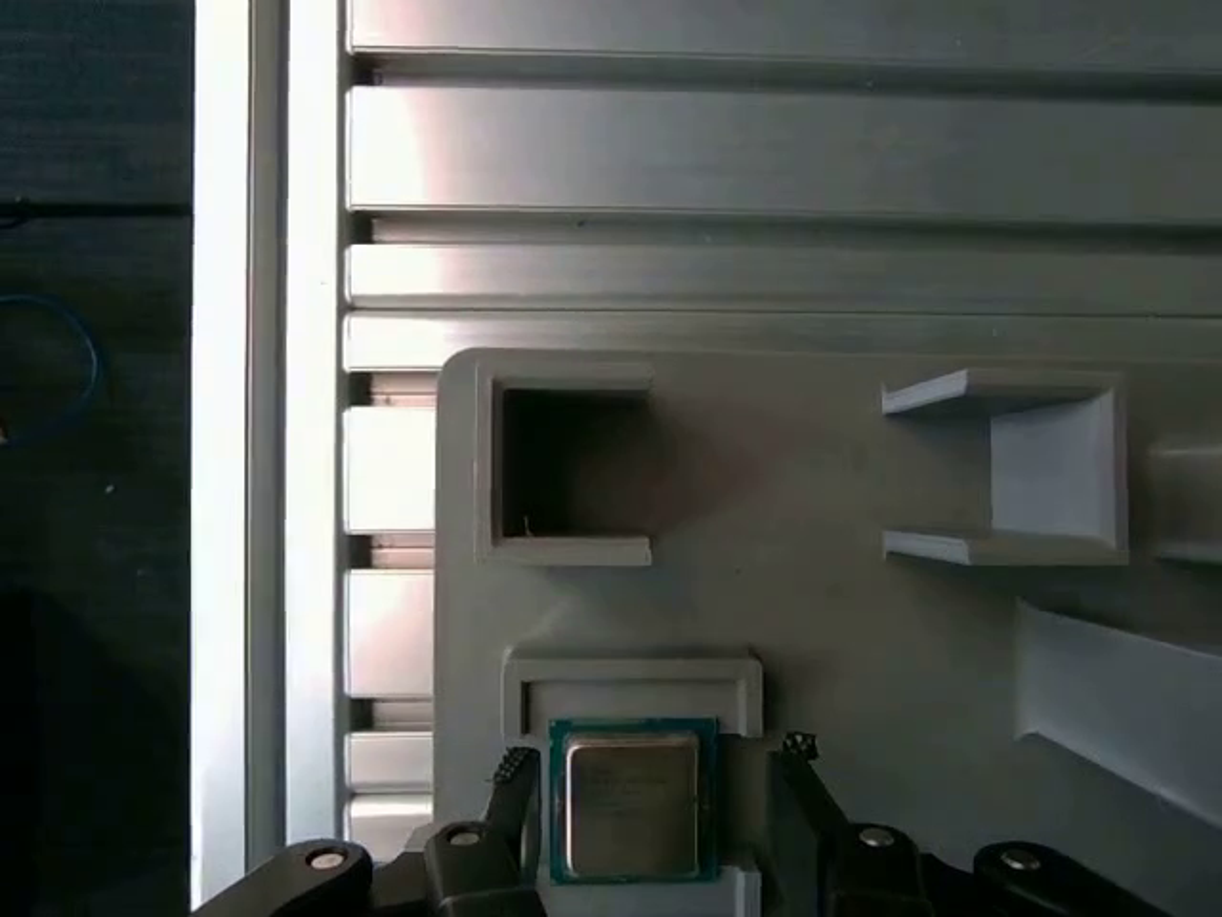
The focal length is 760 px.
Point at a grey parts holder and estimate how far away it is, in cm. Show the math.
Position in the image: (1058, 491)
Endpoints: (1005, 369), (1005, 564)
Size in the image = 564 - 369 = 195 px
True size ≈ 3.8 cm
Distance = focal length · true size / size in the image = 760 · 3.8 / 195 = 14.8 cm
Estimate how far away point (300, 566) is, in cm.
18.6
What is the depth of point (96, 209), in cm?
97.9
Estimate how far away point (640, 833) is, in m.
0.166
